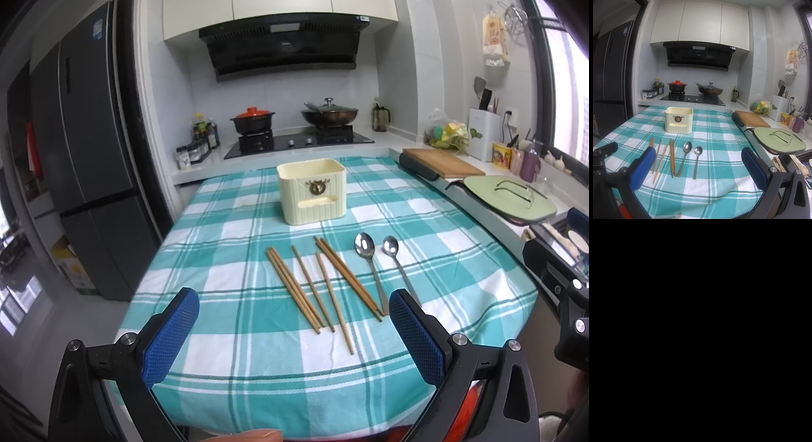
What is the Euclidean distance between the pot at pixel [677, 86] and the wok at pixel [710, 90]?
40.3 centimeters.
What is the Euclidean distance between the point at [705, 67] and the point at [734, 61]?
47.5 centimeters.
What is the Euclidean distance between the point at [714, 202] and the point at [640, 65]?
128.5 centimeters.
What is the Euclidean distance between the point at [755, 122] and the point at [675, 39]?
121.3 centimeters.
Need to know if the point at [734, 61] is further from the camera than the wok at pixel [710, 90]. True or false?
True.
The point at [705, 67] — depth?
143.8 centimeters.
